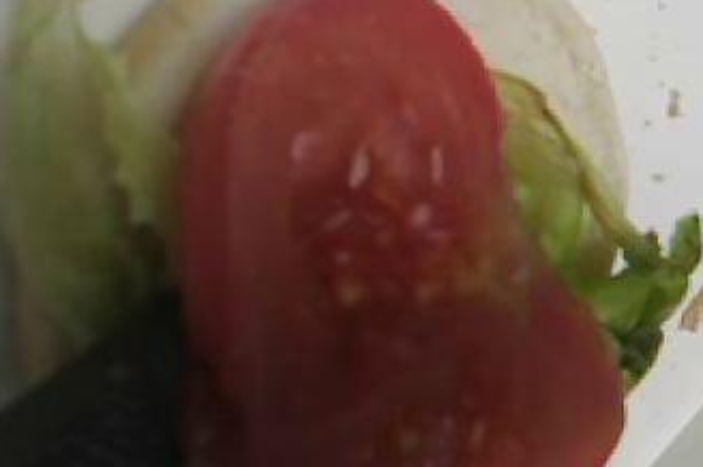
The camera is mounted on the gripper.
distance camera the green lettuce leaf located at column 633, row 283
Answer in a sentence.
The green lettuce leaf located at column 633, row 283 sits about 6.1 inches away.
